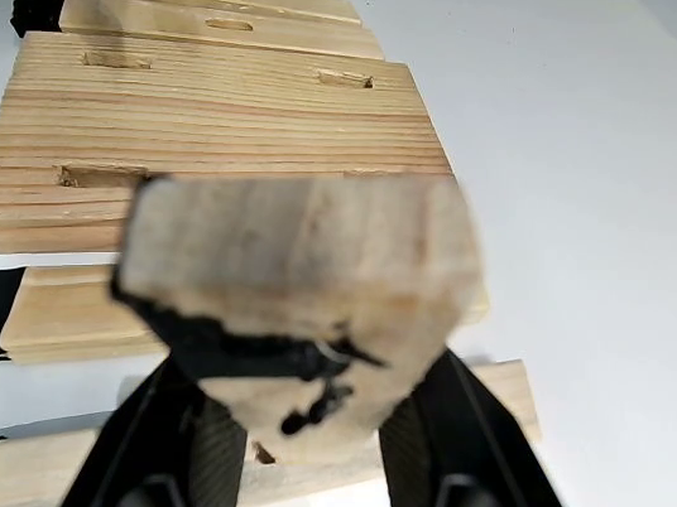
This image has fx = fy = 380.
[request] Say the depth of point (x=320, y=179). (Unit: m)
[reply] I'd estimate 0.054 m.
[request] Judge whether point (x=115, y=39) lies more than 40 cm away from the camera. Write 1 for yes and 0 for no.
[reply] 0
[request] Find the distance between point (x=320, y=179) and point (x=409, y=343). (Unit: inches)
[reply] Roughly 1.1 in in a straight line.
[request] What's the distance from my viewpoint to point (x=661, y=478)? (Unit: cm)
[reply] I'd say 16.4 cm.
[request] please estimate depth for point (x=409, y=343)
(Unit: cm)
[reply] Depth: 5.6 cm.
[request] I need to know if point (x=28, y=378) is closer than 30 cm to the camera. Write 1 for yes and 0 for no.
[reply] 1
